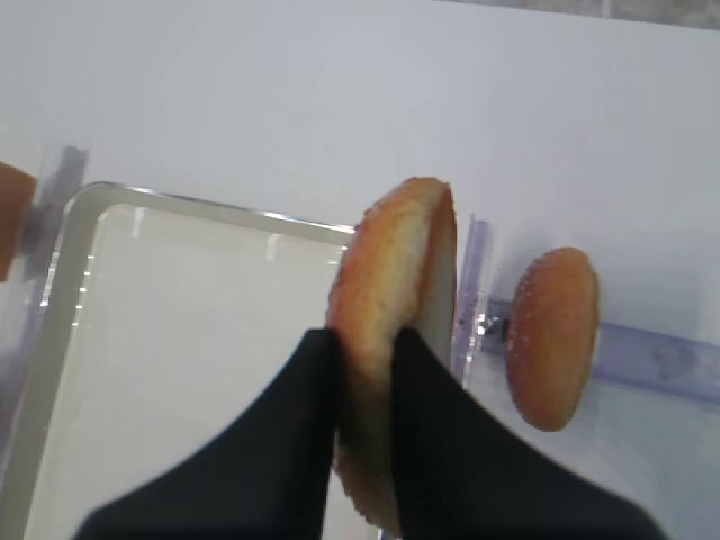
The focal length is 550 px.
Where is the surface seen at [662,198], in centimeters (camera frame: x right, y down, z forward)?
(18.0, -3.2, 33.3)

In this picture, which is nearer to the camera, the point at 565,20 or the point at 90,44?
the point at 565,20

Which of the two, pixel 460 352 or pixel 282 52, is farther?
pixel 282 52

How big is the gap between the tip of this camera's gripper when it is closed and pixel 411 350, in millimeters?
20

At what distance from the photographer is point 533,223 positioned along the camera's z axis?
347 millimetres

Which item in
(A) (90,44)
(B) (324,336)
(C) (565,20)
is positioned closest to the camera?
(B) (324,336)

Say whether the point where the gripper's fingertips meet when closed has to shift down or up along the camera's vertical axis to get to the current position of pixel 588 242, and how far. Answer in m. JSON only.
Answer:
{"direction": "up", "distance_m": 0.031}

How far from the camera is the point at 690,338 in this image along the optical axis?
1.049ft

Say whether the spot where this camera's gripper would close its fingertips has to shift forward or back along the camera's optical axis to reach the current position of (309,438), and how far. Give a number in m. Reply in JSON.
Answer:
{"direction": "back", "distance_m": 0.045}

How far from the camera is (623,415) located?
0.322 m

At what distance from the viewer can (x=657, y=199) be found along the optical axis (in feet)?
1.094

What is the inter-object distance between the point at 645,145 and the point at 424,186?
0.856 ft

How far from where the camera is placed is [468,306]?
347 millimetres

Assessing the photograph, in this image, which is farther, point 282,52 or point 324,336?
point 282,52

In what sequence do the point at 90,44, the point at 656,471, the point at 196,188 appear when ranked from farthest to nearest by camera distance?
the point at 90,44
the point at 196,188
the point at 656,471

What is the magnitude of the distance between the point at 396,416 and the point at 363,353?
0.013 m

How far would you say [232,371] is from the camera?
1.220 feet

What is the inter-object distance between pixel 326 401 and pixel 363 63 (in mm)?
326

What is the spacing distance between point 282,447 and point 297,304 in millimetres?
298

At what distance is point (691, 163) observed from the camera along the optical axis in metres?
0.332

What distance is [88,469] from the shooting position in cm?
38.4

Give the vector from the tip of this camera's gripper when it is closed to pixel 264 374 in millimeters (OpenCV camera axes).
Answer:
(-65, 56, 245)

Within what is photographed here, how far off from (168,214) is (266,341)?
11.8cm

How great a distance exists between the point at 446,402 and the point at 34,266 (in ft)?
1.362

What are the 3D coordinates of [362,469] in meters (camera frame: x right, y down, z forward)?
(0.000, 0.045, 0.113)

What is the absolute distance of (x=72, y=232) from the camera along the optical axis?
391 mm

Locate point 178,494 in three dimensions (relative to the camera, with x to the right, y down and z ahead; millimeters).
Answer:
(-20, 27, 61)
